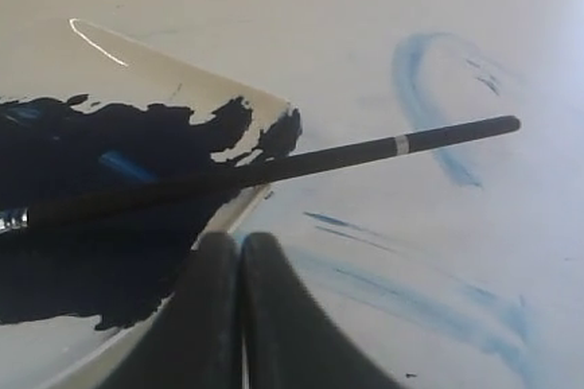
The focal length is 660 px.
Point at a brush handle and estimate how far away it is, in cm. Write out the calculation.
Location: (225, 179)
Endpoints: (27, 219), (518, 122)
Size in the image = √((518 - 27)² + (219 - 122)²) = 500 px
Real size ≈ 27.8 cm
Depth = focal length · real size / size in the image = 660 · 27.8 / 500 = 36.7 cm
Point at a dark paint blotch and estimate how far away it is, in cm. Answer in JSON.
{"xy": [16, 152], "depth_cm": 39.4}
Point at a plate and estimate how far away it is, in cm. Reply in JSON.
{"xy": [16, 116], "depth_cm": 42.4}
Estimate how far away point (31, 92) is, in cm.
44.5
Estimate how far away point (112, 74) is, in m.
0.452
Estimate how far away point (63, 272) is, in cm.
31.7
